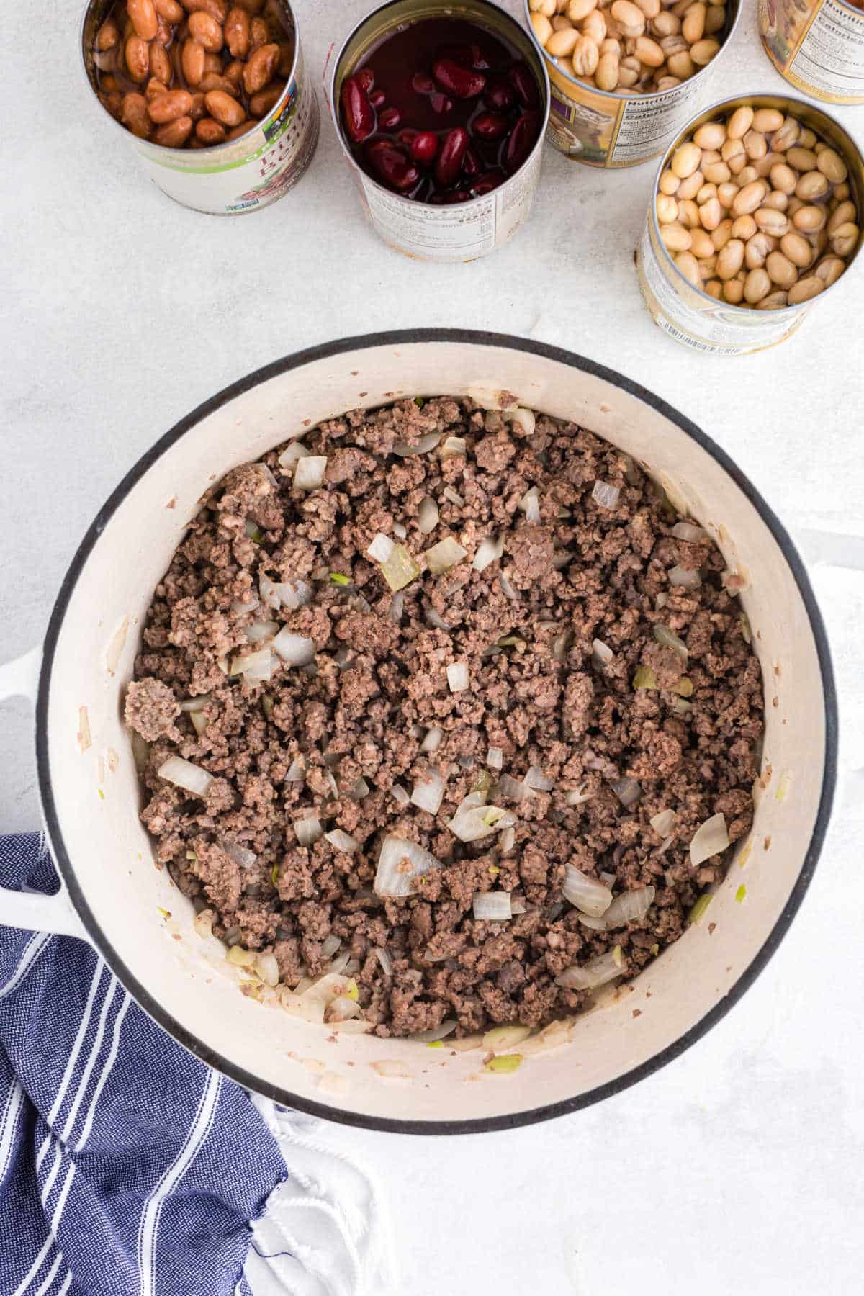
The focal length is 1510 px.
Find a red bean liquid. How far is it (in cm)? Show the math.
Pixel: (442, 111)
Endpoints: (343, 122), (541, 101)
Size in the image = sqrt((541 - 343)**2 + (122 - 101)**2) = 199 px
Actual size ~ 7.0 cm
Depth = focal length * actual size / size in the image = 1510 * 7.0 / 199 = 53.1 cm
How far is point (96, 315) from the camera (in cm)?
58.6
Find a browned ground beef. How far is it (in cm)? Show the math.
Pixel: (412, 698)
Endpoints: (153, 754), (754, 661)
Size in the image = sqrt((754 - 153)**2 + (754 - 661)**2) = 608 px
Actual size ~ 21.9 cm
Depth = focal length * actual size / size in the image = 1510 * 21.9 / 608 = 54.4 cm
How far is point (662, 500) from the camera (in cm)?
54.4
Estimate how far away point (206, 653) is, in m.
0.54
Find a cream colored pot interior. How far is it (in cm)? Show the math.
Pixel: (150, 891)
Endpoints: (47, 729), (818, 780)
Size in the image = sqrt((818 - 47)**2 + (780 - 729)**2) = 773 px
Actual size ~ 26.3 cm
Depth = focal length * actual size / size in the image = 1510 * 26.3 / 773 = 51.4 cm
